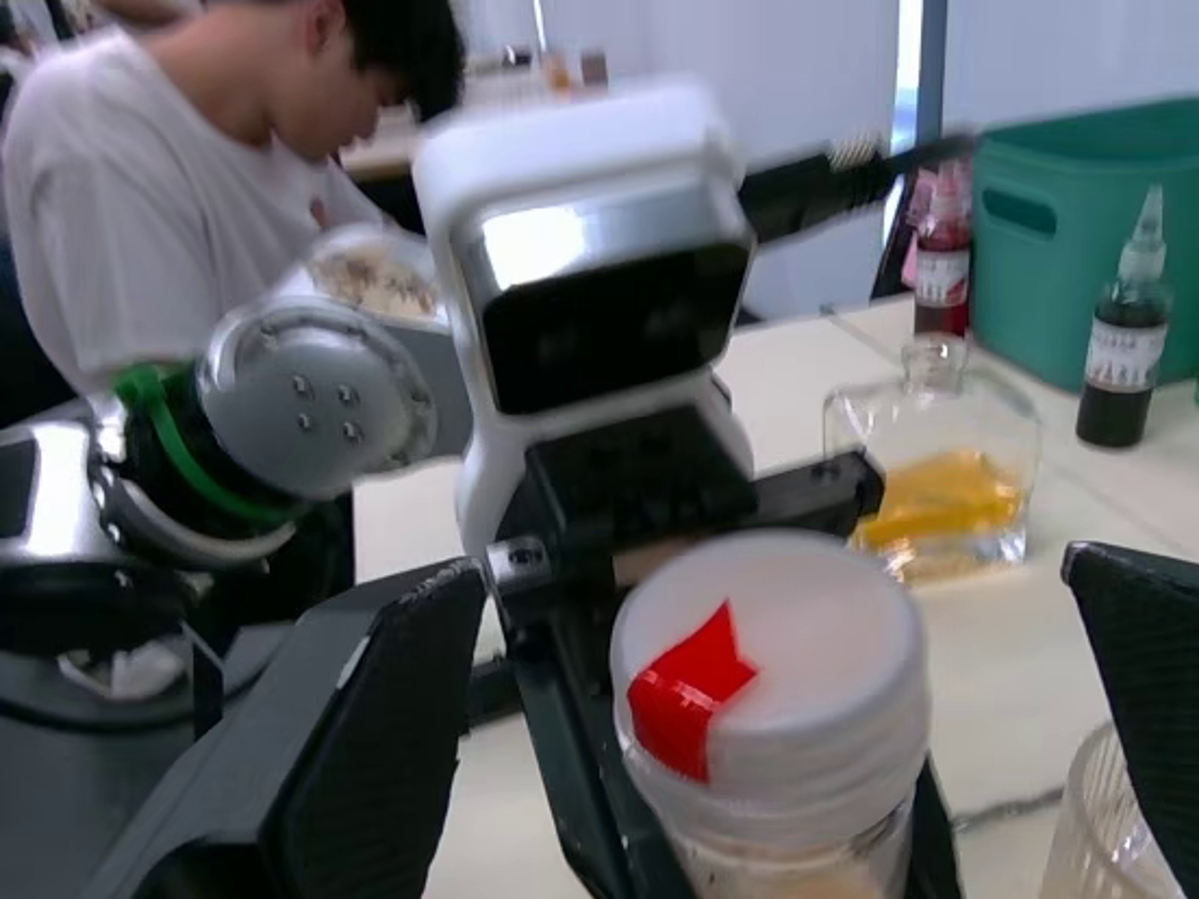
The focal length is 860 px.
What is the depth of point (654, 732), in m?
0.092
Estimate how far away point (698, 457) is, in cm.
15.3
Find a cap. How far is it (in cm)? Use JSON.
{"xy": [770, 672], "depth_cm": 9.2}
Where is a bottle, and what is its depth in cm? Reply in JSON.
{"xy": [1126, 331], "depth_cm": 47.3}
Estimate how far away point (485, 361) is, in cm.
12.5
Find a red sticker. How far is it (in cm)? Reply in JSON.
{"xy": [678, 695], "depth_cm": 9.0}
